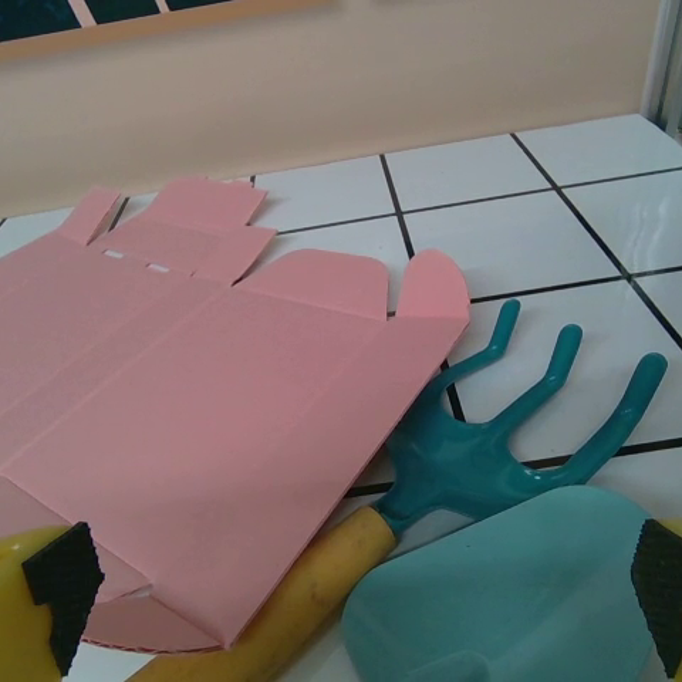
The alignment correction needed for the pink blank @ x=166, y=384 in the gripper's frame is 8.6 centimetres left and 5.6 centimetres down.
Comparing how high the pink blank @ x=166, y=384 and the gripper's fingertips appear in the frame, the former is higher.
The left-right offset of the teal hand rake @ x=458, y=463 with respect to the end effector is 3.5 centimetres right.
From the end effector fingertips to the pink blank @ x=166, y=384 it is 18.3 centimetres.
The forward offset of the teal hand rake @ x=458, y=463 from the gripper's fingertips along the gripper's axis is 9.0 centimetres.
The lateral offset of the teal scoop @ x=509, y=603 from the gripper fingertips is 4.1 centimetres right.
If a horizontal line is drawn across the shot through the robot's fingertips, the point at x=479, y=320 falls above it.
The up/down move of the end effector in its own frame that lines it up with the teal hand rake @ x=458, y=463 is 5.2 centimetres down.
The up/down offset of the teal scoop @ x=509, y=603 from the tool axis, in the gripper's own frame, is 5.9 centimetres down.
